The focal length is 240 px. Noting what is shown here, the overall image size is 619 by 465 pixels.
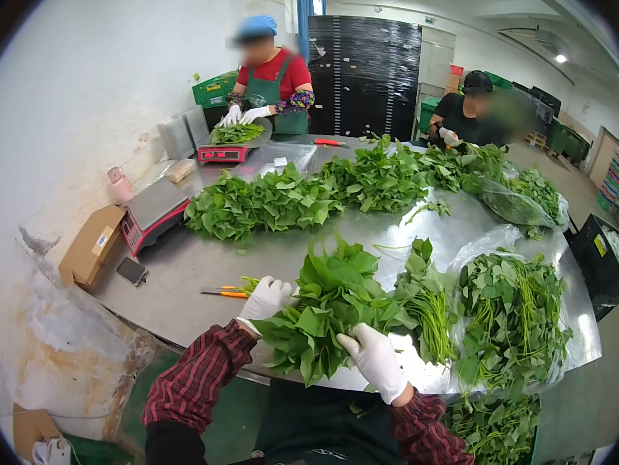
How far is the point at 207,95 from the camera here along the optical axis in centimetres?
148.6

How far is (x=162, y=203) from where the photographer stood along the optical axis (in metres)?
0.796

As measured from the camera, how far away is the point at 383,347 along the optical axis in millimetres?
297

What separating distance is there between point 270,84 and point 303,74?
19.1cm

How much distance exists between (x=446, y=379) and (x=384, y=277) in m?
0.347

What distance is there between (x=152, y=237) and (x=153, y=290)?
23.0 cm

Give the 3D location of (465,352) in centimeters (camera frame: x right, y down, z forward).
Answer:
(39.4, 29.7, 44.9)

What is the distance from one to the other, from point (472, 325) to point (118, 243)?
4.394 ft

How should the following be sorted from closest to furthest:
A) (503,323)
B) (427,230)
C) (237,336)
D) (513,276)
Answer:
1. (237,336)
2. (503,323)
3. (513,276)
4. (427,230)

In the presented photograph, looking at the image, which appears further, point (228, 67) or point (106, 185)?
point (228, 67)

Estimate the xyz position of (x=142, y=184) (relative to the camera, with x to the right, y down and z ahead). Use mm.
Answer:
(-974, -292, 1117)

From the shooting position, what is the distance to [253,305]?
0.395m

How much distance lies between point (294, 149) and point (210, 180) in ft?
1.686

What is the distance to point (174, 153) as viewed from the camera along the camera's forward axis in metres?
1.252

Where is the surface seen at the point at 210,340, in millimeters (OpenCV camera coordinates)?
(-177, 188, 363)

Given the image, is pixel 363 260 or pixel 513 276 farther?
pixel 513 276

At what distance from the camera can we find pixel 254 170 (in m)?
1.137

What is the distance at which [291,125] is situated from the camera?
4.474 feet

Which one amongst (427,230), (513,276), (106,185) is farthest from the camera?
(106,185)

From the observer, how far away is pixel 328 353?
12.91 inches

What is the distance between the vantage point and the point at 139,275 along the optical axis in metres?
0.686

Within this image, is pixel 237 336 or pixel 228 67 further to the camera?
pixel 228 67

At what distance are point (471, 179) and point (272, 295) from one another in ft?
3.478
